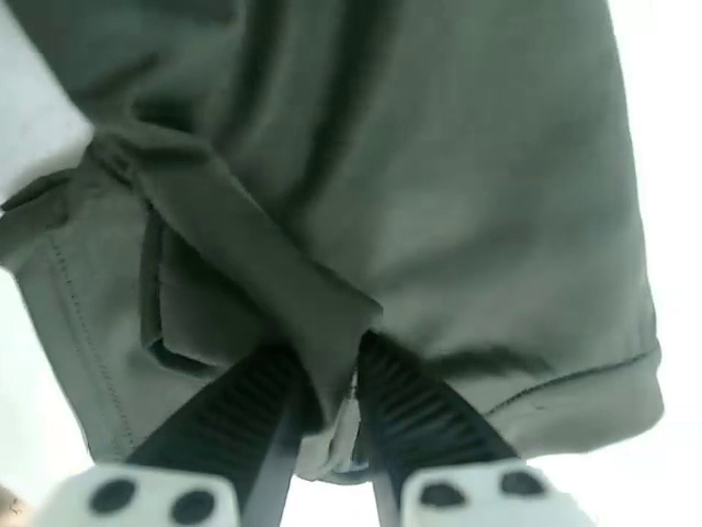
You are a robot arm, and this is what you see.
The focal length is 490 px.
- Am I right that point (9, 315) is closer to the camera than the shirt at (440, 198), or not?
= No.
